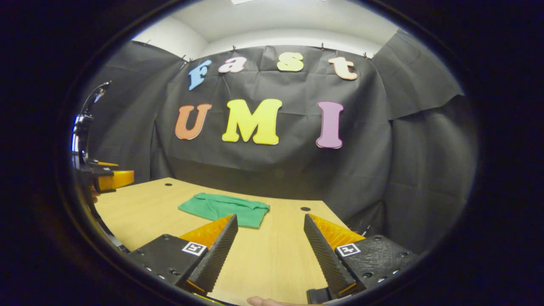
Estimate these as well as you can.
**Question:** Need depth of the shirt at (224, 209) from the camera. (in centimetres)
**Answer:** 54.3 cm

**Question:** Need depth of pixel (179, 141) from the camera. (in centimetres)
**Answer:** 81.6 cm

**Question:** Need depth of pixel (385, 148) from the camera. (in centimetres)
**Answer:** 62.2 cm

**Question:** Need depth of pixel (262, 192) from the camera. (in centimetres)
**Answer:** 79.5 cm

